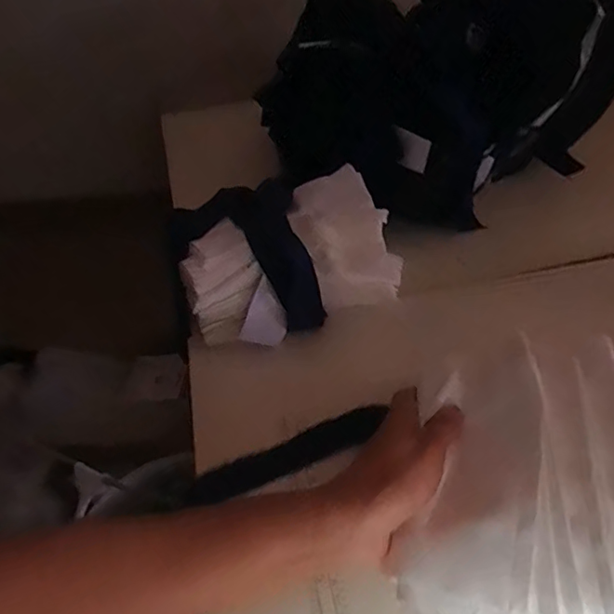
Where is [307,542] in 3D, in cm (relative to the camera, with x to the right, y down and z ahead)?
(0.0, 12.7, 29.5)

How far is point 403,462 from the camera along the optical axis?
0.308 meters

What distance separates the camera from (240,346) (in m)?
0.468

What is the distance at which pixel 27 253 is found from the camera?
40.45 inches

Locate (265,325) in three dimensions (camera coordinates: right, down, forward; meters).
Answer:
(-0.035, 0.015, 0.465)

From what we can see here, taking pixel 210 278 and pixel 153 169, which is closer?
pixel 210 278

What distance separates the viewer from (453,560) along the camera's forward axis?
0.298 meters

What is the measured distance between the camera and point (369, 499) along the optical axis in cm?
29.6

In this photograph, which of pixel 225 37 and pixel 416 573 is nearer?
pixel 416 573

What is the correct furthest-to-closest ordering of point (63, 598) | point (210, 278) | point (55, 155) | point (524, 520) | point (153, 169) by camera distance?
1. point (153, 169)
2. point (55, 155)
3. point (210, 278)
4. point (524, 520)
5. point (63, 598)

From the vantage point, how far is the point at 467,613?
0.952ft

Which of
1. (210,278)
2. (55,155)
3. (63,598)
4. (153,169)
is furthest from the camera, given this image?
(153,169)

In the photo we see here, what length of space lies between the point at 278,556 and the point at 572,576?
148 millimetres

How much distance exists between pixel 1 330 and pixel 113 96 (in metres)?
0.600

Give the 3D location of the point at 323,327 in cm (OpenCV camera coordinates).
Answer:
(1.4, 1.9, 48.8)

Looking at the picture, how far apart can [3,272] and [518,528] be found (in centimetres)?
103.5

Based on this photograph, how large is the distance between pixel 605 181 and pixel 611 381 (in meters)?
0.431

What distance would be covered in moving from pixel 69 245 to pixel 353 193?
2.409ft

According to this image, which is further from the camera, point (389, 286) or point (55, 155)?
point (55, 155)

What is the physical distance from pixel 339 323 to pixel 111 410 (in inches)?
31.89

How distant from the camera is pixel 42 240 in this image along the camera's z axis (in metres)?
1.020

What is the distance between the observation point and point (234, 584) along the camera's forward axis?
297 millimetres

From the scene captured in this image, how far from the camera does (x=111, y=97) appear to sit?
81.2 cm
